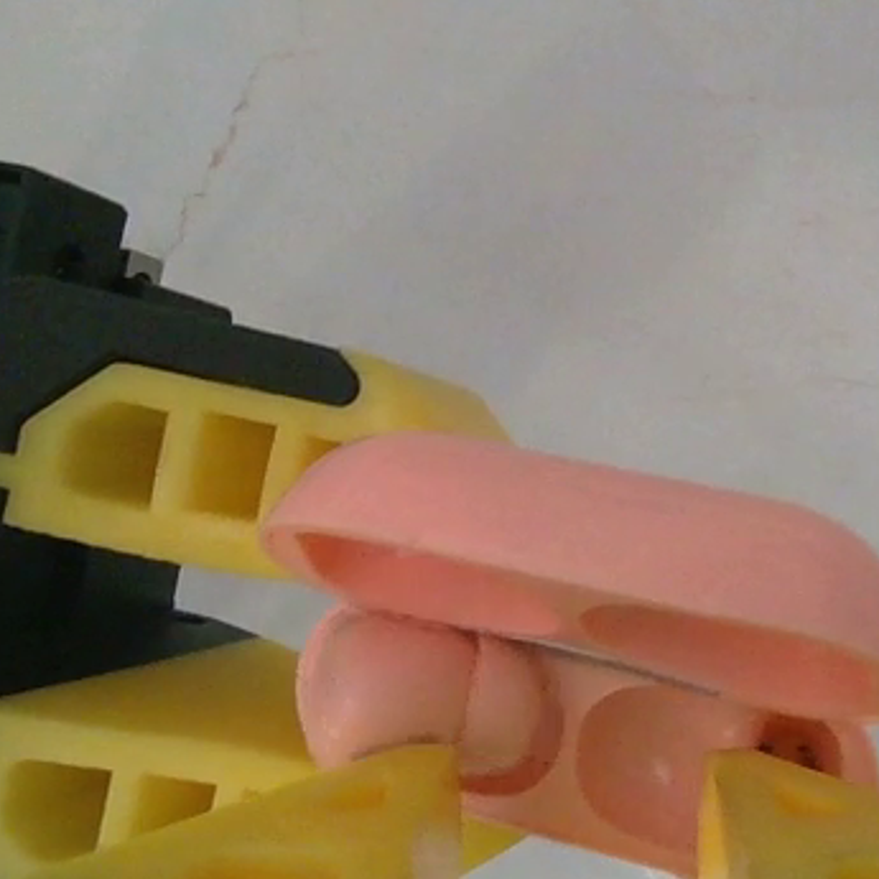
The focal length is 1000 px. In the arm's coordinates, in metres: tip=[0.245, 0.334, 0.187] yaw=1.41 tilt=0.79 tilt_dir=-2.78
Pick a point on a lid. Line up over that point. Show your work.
Lid: pixel (597, 551)
Spot straight below the gripper: (603, 786)
Offset right in the picture ≈ 0.011 m
Offset up in the picture ≈ 0.021 m
Picture right, in the arm's axes = (cos(yaw), sin(yaw)) = (cos(1.41), sin(1.41)) = (0.160, 0.987)
Picture up, in the arm's axes = (-sin(yaw), cos(yaw)) = (-0.987, 0.160)
Move = offset right × picture right + offset up × picture up = 0.011 × (0.160, 0.987) + 0.021 × (-0.987, 0.160) = (-0.019, 0.014) m
Target = tip + move = (0.245, 0.334) + (-0.019, 0.014) = (0.226, 0.348) m
Distance to move = √((-0.019)² + 0.014²) = 0.024 m
Already lined up (within 0.02 m)? 0.024 ≥ 0.02, so no
